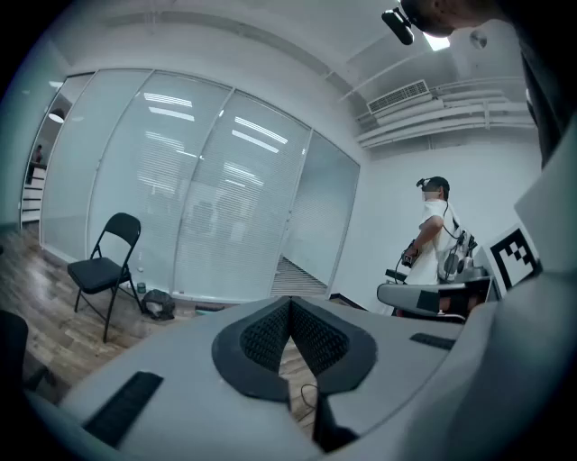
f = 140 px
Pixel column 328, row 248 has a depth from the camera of 205.4 centimetres.
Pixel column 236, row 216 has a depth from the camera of 138.3 centimetres.
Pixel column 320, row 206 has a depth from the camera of 187.1 centimetres.
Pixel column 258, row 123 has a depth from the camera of 133.7 centimetres.
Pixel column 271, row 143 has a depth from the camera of 144.6 centimetres.
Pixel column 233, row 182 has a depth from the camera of 132.4 centimetres.
